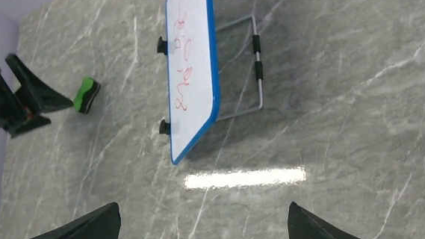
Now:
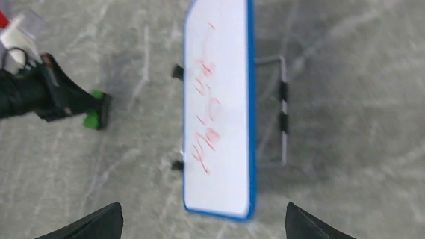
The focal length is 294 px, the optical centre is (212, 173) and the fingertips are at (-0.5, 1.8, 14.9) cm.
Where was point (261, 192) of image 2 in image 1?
[242, 138]
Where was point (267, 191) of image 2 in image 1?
[249, 136]
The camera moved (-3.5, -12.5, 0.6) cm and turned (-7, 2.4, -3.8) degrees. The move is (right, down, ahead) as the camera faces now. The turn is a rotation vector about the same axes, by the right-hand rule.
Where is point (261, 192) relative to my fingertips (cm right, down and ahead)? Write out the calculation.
Same point in image 1: (242, 138)
Lens distortion: small
Without the rotation = (242, 138) rotated by (7, -2.4, 3.8) degrees = (234, 103)
Shift in y = 103 - 192 = -89 px
Pixels from centre = 103 - 173 = -70 px
Depth = (focal length * move down - pixels from centre * move ahead) / shift = (294 * (-12.5) - (-70) * 0.6) / (-89) = (-3675 - (-42)) / (-89) = -3633 / (-89) = 40.8 cm
Right of the camera ~ 6.7 cm
Down from the camera ~ 2.5 cm
Offset = (right, down, depth) - fingertips = (6.7, 2.5, 40.8) - (-0.5, 1.8, 14.9) = (7.2, 0.7, 25.9) cm
Would the fingertips close on that exact spot? no
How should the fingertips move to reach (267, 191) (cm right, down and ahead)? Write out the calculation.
Same point in image 1: (249, 136)
Lens distortion: small
Without the rotation = (249, 136) rotated by (7, -2.4, 3.8) degrees = (241, 101)
Shift in y = 101 - 191 = -90 px
Pixels from centre = 101 - 173 = -72 px
Depth = (focal length * move down - pixels from centre * move ahead) / shift = (294 * (-12.5) - (-72) * 0.6) / (-90) = (-3675 - (-43.2)) / (-90) = -3631.8 / (-90) = 40.4 cm
Right of the camera = (x - centre x) * depth / focal length = (267 - 212) * 40.4 / 294 = 7.6 cm
Down from the camera = (y - centre y) * depth / focal length = (191 - 173) * 40.4 / 294 = 2.5 cm
Offset = (right, down, depth) - fingertips = (7.6, 2.5, 40.4) - (-0.5, 1.8, 14.9) = (8.1, 0.7, 25.5) cm
Would the fingertips close on that exact spot? no
